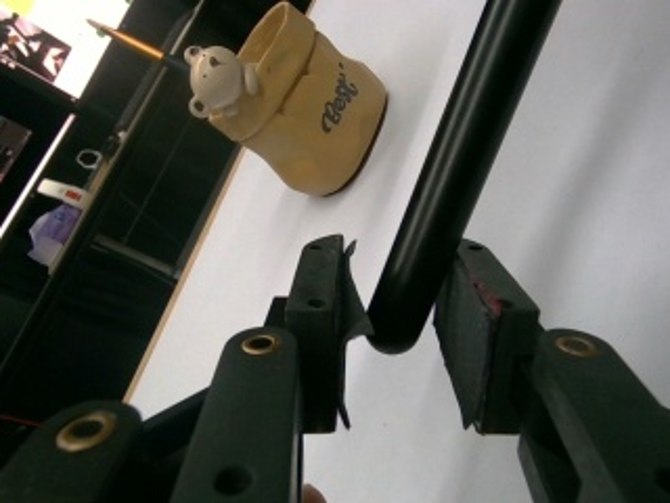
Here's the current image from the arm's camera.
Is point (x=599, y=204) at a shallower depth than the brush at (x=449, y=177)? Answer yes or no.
no

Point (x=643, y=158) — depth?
approximately 13.1 cm

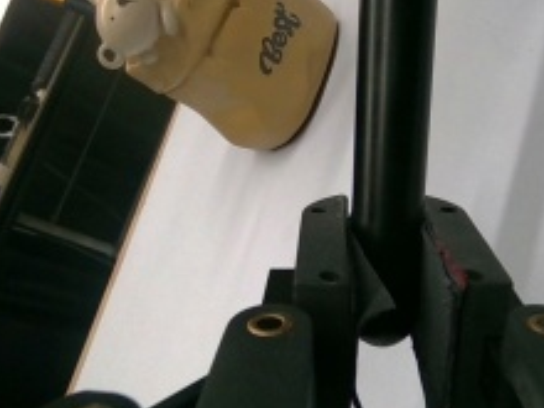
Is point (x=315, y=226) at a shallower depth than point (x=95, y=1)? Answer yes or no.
yes

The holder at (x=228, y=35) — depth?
approximately 23.3 cm

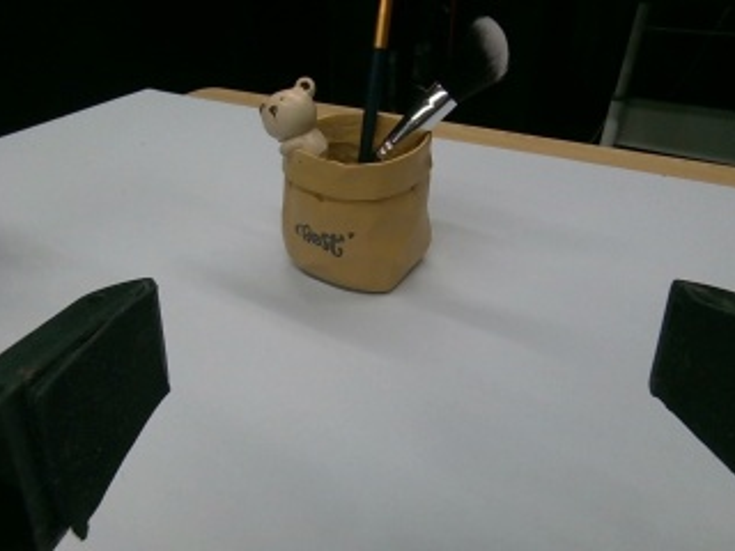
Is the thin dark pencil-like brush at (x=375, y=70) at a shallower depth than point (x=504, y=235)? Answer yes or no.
yes

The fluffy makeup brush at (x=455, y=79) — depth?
approximately 23.6 cm

